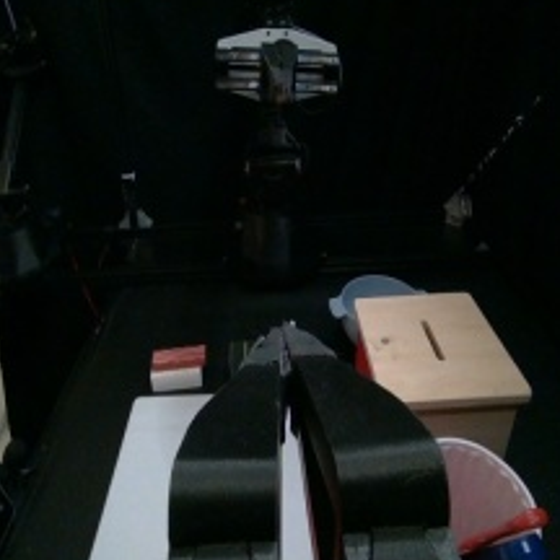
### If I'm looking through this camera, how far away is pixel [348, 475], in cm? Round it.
approximately 7 centimeters

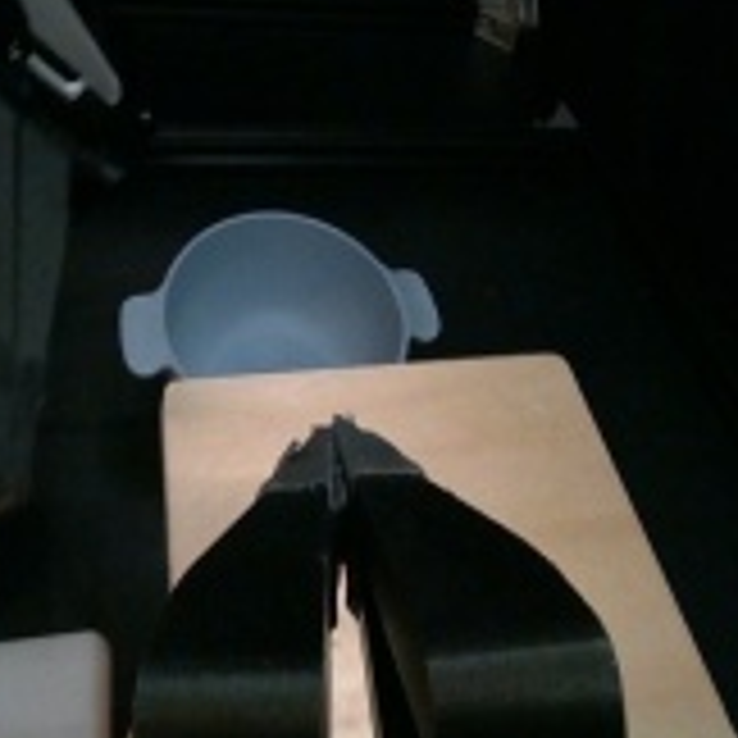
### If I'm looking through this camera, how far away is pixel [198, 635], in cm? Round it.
approximately 8 centimeters

